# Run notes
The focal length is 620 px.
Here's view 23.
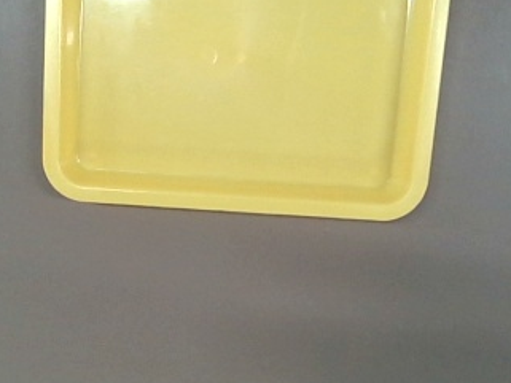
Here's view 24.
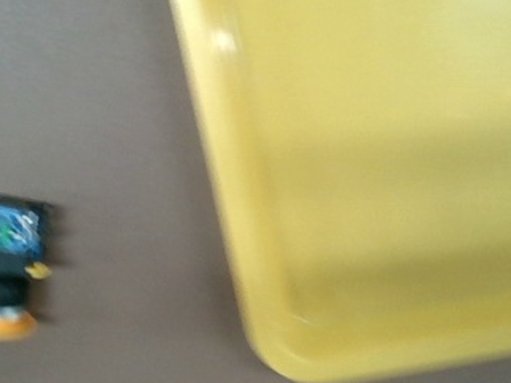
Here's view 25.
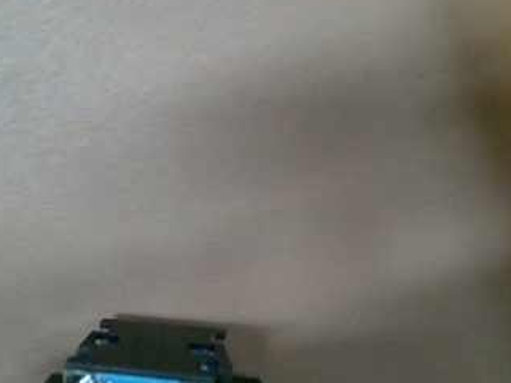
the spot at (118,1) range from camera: 150 mm
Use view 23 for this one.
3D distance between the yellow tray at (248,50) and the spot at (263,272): 205 mm
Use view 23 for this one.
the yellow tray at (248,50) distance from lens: 545 mm
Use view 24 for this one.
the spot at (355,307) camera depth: 367 mm
